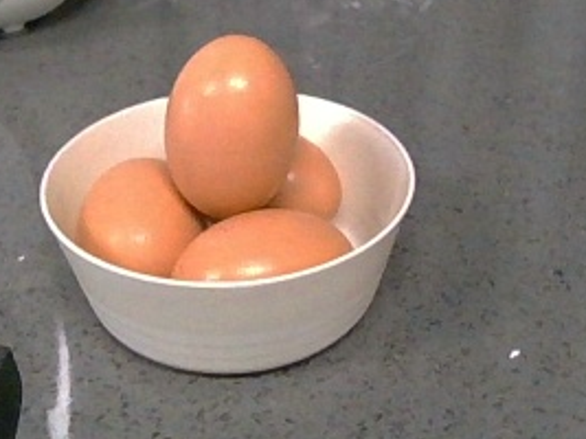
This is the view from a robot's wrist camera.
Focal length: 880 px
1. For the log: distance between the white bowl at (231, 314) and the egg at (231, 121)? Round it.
Roughly 0.06 m.
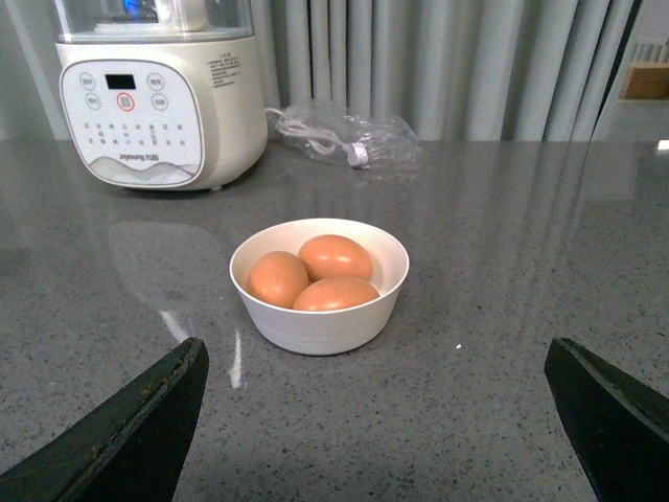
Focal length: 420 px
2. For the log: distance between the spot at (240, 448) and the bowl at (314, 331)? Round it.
Roughly 0.07 m.
